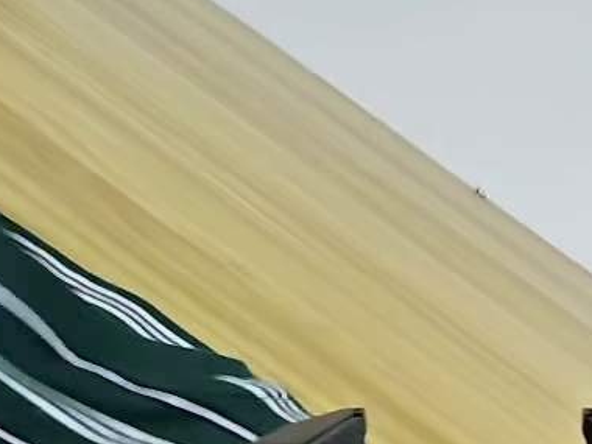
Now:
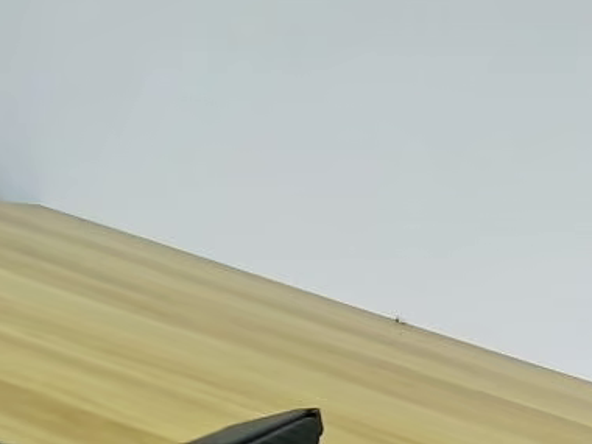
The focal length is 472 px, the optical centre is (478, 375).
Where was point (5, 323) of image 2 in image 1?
[22, 38]
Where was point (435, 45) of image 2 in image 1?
out of view
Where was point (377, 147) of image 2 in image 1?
out of view
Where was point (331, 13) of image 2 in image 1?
out of view
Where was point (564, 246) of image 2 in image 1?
out of view
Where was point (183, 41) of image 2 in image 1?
out of view
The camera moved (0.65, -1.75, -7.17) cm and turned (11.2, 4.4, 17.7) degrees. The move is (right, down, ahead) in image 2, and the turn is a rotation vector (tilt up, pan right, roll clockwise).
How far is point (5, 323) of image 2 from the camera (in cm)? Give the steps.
In image 1: (22, 38)
Lens distortion: too large to triangulate
Estimated depth ≈ 38.9 cm
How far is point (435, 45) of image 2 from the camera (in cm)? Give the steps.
In image 1: out of view, so can't triangulate
Estimated depth ≈ 64.0 cm
